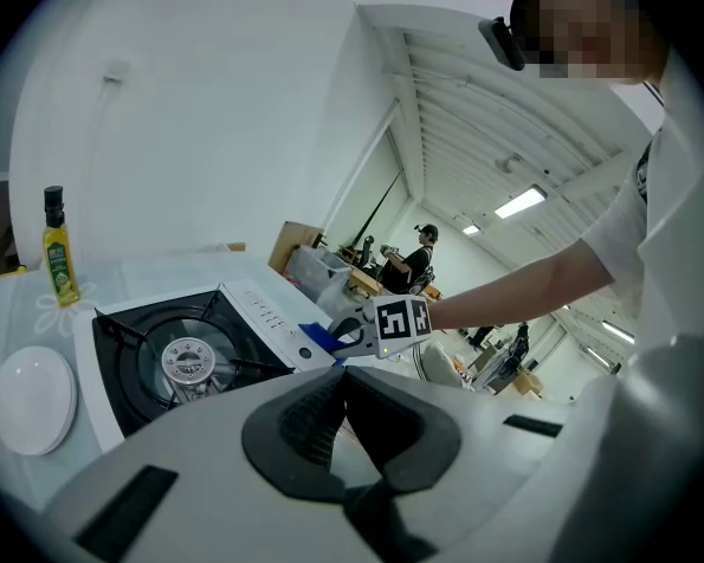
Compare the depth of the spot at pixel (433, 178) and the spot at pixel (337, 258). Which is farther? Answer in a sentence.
The spot at pixel (433, 178) is further away.
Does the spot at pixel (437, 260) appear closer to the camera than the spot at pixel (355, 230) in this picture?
no
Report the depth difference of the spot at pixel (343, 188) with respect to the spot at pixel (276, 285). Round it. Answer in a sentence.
It's 124 centimetres farther away.
